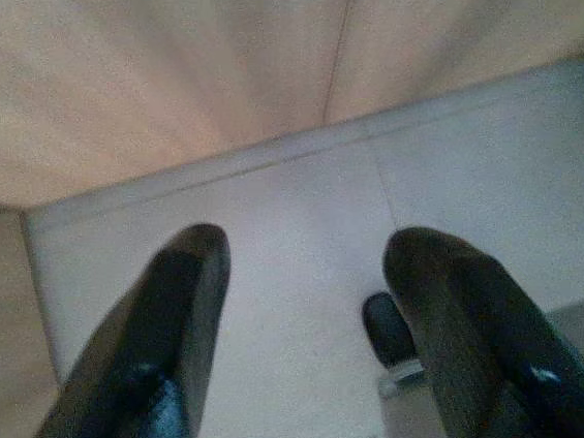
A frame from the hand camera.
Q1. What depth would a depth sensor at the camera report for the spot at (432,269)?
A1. Close to 8.1 cm.

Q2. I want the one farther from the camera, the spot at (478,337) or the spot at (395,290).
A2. The spot at (395,290) lies farther out.

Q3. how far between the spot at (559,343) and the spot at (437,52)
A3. About 47.1 cm, straight-line.

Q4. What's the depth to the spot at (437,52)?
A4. I'd estimate 46.6 cm.

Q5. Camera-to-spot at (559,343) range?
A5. About 6.2 cm.

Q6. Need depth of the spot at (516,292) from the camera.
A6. That's 6.8 cm.

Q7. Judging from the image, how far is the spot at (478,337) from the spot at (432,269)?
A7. About 1.9 cm apart.

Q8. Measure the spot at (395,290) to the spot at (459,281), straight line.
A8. roughly 3.1 cm

